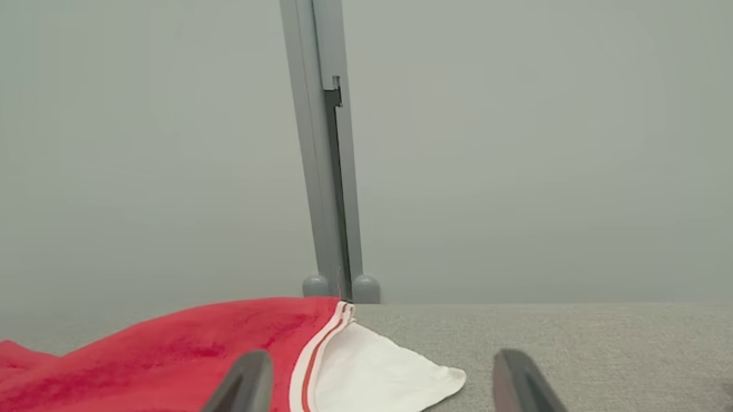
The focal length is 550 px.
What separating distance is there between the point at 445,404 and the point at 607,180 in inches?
19.10

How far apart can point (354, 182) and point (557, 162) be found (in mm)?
256

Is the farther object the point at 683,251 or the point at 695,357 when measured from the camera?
the point at 683,251

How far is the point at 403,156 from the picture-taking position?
0.724m

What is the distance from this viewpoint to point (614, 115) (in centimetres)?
67.2

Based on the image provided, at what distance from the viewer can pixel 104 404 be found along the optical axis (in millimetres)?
244

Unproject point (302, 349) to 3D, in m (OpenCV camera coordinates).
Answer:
(-0.042, 0.091, 0.341)

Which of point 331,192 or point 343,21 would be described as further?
point 331,192

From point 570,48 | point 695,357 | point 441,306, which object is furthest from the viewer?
point 570,48

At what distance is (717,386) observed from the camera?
31.5 centimetres

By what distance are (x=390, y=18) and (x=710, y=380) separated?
1.656ft

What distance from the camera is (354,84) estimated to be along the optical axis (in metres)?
0.703

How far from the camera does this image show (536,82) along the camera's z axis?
0.673m

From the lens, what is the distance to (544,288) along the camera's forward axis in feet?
2.489

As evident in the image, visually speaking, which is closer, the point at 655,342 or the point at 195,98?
the point at 655,342

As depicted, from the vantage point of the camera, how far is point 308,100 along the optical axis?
0.722 m

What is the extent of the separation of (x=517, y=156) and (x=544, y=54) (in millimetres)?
117

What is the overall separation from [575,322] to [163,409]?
0.991 feet

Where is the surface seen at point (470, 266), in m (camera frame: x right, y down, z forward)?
(0.143, 0.084, 0.764)

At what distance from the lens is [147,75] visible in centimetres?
73.3

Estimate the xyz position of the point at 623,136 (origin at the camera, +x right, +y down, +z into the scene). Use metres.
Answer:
(0.304, -0.081, 0.678)

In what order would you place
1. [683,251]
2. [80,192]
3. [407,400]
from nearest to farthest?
[407,400] < [683,251] < [80,192]

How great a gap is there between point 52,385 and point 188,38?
0.541 meters
